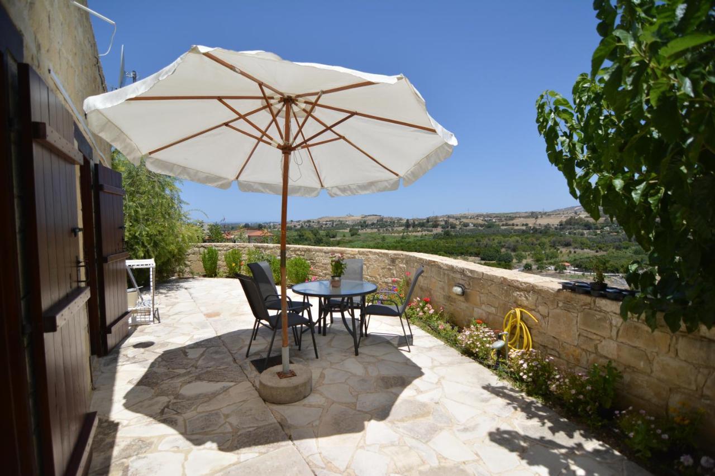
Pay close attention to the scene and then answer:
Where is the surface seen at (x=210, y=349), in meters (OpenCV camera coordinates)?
(-1.71, 1.29, 3.98)

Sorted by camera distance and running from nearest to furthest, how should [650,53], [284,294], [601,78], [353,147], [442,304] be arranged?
[650,53] → [601,78] → [284,294] → [353,147] → [442,304]

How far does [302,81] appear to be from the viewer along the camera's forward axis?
2.29m

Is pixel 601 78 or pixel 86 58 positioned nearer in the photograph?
pixel 601 78

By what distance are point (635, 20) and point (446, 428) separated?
8.29 ft

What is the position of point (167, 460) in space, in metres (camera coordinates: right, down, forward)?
(-1.17, 1.37, 2.11)

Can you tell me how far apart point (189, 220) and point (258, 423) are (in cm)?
731

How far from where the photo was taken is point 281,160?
3.95 meters

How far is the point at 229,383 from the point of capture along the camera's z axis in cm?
313

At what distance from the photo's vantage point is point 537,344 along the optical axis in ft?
11.0

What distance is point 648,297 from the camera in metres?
2.23

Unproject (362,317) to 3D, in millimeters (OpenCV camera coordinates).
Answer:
(66, 993, 4281)

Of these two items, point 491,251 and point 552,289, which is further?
point 491,251

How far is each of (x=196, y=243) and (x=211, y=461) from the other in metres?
7.62

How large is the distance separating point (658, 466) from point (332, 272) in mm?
3177

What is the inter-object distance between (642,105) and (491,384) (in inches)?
104

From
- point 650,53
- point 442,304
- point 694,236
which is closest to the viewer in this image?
point 650,53

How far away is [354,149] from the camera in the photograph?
3652 mm

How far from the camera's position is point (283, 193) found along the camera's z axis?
2949mm

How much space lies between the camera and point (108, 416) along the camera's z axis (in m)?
2.60

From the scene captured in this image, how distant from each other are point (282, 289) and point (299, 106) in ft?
5.01

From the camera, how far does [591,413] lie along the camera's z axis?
8.42 ft

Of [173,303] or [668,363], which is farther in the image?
[173,303]
